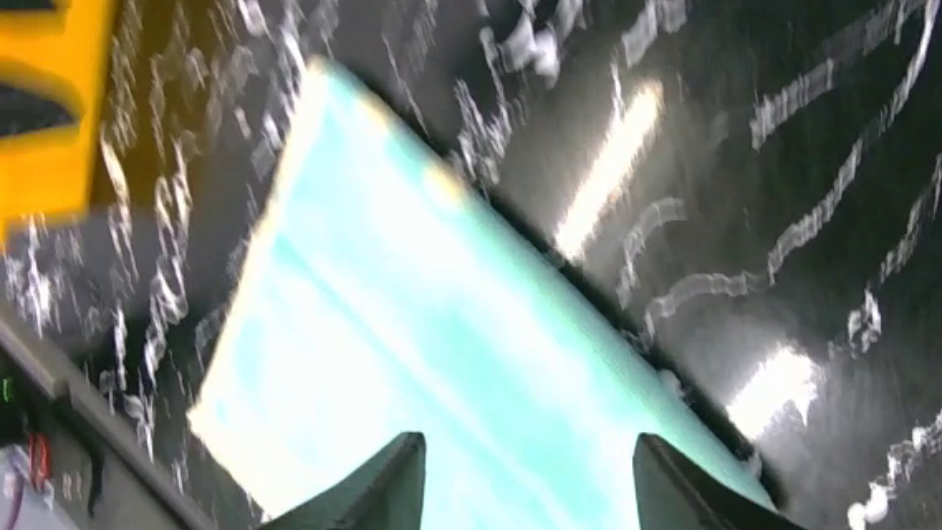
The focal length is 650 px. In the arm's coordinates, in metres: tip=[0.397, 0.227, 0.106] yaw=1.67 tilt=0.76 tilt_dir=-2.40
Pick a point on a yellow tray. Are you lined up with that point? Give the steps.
Yellow tray: at (53, 50)
Where the gripper would land if lowered vertically: (667, 346)
Gap right in the picture: about -0.314 m
Gap up in the picture: about 0.121 m
Picture right, in the arm's axes = (cos(yaw), sin(yaw)) = (cos(1.67), sin(1.67)) = (-0.099, 0.995)
Picture up, in the arm's axes = (-sin(yaw), cos(yaw)) = (-0.995, -0.099)
Move = gap right * picture right + gap up * picture up = -0.314 * (-0.099, 0.995) + 0.121 * (-0.995, -0.099) = (-0.089, -0.324) m
New position = tip + move = (0.397, 0.227) + (-0.089, -0.324) = (0.308, -0.097) m
Distance to move = sqrt((-0.089)^2 + (-0.324)^2) = 0.336 m
Lined up (within 0.02 m)? 0.336 >= 0.02, so no
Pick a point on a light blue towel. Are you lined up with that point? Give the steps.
Light blue towel: at (394, 310)
Where the gripper would land if lowered vertically: (667, 346)
Gap right in the picture: about -0.119 m
Gap up in the picture: about 0.002 m
Picture right, in the arm's axes = (cos(yaw), sin(yaw)) = (cos(1.67), sin(1.67)) = (-0.099, 0.995)
Picture up, in the arm's axes = (-sin(yaw), cos(yaw)) = (-0.995, -0.099)
Move = gap right * picture right + gap up * picture up = -0.119 * (-0.099, 0.995) + 0.002 * (-0.995, -0.099) = (0.010, -0.119) m
New position = tip + move = (0.397, 0.227) + (0.010, -0.119) = (0.407, 0.108) m
Distance to move = sqrt(0.010^2 + (-0.119)^2) = 0.119 m
Lined up (within 0.02 m)? 0.119 >= 0.02, so no
